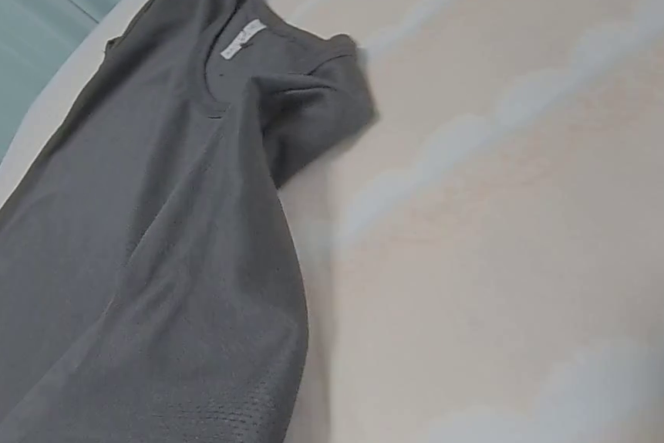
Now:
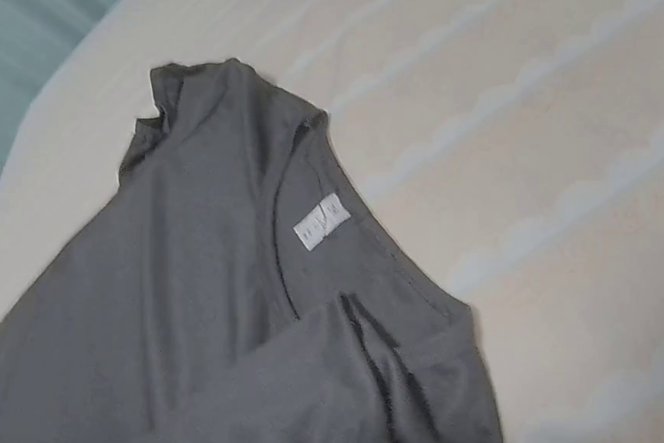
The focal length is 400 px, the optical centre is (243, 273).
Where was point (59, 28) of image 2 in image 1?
[66, 26]
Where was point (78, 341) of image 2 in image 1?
[11, 305]
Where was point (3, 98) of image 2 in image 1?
[10, 93]
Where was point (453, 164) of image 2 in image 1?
[427, 35]
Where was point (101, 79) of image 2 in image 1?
[92, 60]
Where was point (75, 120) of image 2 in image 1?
[63, 99]
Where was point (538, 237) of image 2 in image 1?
[552, 91]
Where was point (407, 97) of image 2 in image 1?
out of view
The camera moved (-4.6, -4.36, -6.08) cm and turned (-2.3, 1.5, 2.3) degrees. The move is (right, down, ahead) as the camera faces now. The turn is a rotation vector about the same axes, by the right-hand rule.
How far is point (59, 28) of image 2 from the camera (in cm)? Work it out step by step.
In image 1: (66, 26)
Lens distortion: too large to triangulate
Depth by eye ≈ 144.6 cm
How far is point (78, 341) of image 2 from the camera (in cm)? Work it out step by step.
In image 1: (11, 305)
Lens distortion: too large to triangulate
Depth by eye ≈ 37.3 cm
